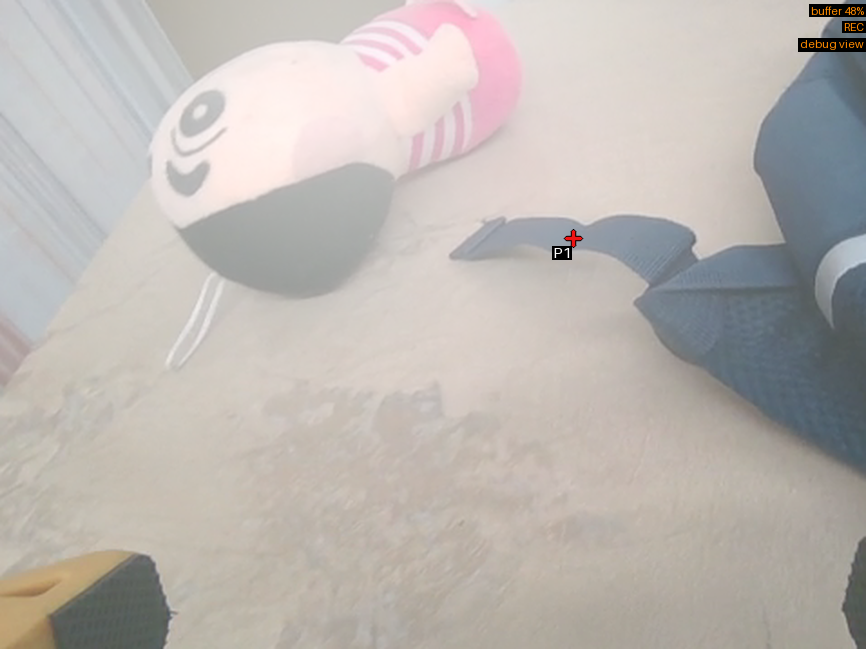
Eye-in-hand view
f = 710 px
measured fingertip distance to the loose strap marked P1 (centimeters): 17
